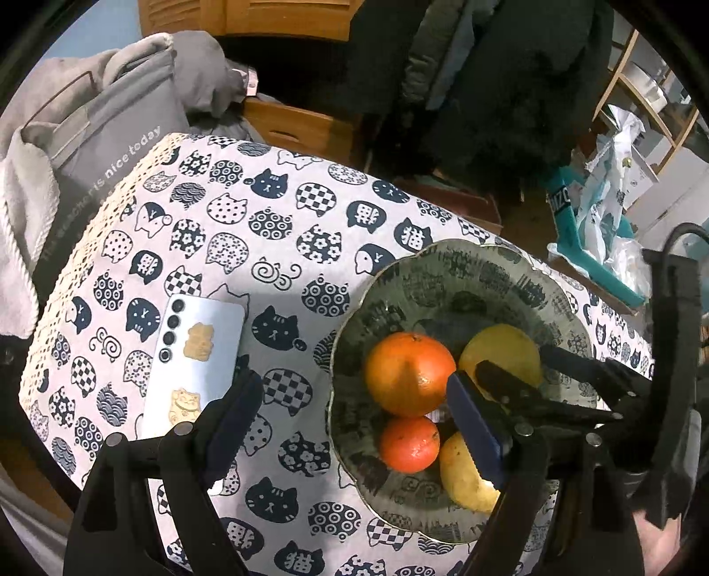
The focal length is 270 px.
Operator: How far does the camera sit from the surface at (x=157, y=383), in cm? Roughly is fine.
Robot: 17 cm
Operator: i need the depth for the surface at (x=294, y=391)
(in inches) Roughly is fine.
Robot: 8 in
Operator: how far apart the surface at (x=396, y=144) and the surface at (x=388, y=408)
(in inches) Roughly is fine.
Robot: 26 in
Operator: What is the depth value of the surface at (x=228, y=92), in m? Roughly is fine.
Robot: 0.43 m
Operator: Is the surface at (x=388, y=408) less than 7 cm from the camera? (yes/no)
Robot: No
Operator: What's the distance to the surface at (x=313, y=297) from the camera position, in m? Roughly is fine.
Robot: 0.24 m
